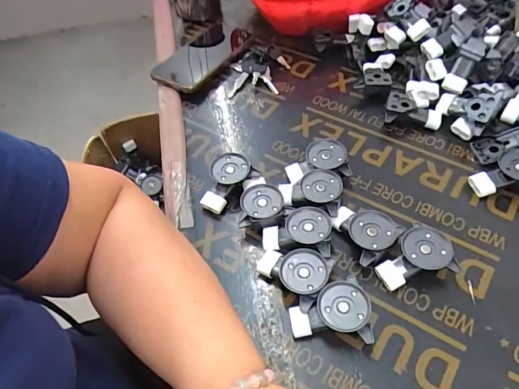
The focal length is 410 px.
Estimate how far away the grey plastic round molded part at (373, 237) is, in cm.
39.6
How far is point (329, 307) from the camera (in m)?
0.34
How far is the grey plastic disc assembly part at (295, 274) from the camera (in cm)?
37.4
